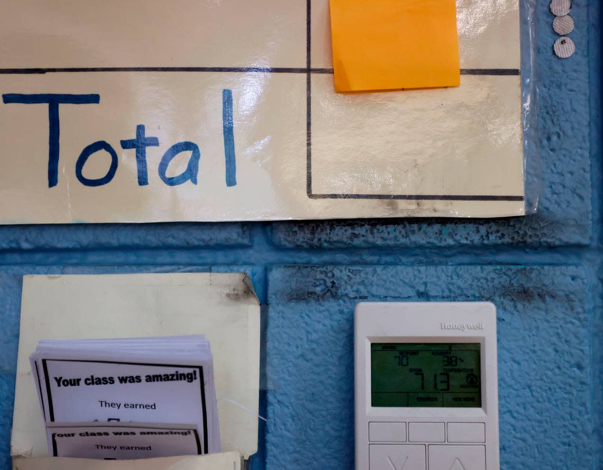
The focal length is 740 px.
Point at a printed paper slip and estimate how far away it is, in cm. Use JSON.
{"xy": [122, 392], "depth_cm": 43.6}
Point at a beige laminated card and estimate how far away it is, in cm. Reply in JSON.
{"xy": [143, 320], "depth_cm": 48.1}
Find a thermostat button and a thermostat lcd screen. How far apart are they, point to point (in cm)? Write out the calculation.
Thermostat button: pixel (426, 432), depth ≈ 45.5 cm
Thermostat lcd screen: pixel (425, 374), depth ≈ 45.9 cm
Difference across the image ≈ 3.5 cm
Depth difference = 45.9 - 45.5 = 0.4 cm
Distance = sqrt(difference across the image^2 + depth difference^2) = sqrt(3.5^2 + 0.4^2) = 3.5 cm
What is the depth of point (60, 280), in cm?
48.8
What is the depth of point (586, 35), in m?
0.487
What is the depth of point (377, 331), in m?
0.464
